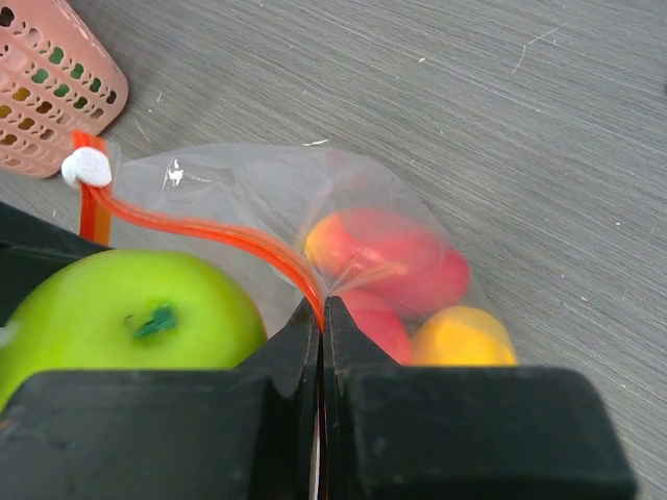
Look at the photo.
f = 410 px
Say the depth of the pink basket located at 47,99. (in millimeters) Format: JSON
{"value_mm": 355}
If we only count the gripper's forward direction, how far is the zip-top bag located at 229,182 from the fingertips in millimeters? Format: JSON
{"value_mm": 219}
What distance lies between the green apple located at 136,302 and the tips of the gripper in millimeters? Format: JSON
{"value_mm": 66}
